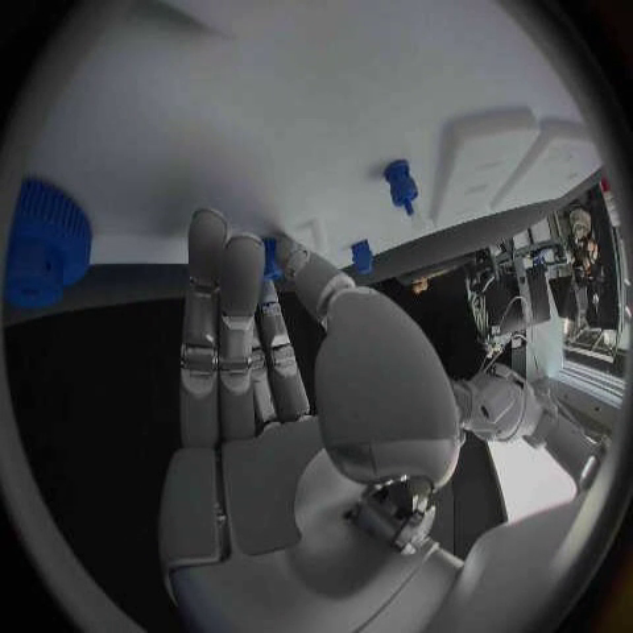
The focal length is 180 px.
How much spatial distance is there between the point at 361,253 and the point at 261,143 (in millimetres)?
136

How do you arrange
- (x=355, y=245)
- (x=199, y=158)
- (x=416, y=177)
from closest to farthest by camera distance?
(x=199, y=158), (x=416, y=177), (x=355, y=245)

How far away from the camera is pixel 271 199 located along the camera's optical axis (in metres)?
0.080

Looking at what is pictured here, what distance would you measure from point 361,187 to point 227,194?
0.226ft

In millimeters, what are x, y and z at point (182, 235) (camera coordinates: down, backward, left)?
(-36, -80, 71)

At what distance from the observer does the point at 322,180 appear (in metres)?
0.075

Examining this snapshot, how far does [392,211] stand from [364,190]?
43 millimetres

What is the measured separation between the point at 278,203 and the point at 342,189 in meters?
0.034

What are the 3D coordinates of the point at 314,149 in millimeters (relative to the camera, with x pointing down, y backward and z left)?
(-52, -57, -1)

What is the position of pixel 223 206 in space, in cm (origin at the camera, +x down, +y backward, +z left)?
(-4.2, -7.3, 4.1)

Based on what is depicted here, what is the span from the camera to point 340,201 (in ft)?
0.311

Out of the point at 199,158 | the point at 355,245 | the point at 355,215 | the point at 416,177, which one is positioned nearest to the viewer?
the point at 199,158

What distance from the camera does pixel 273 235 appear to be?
116 mm

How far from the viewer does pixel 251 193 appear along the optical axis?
72 millimetres

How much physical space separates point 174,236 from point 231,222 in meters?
0.033

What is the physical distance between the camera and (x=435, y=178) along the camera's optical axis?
0.262 ft

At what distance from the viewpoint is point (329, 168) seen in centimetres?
6.8

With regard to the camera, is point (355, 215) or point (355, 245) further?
point (355, 245)

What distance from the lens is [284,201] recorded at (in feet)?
0.276

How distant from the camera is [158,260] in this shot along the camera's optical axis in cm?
8.9

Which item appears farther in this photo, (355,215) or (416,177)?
(355,215)

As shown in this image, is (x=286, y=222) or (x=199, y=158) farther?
(x=286, y=222)

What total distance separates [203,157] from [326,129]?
4.3cm
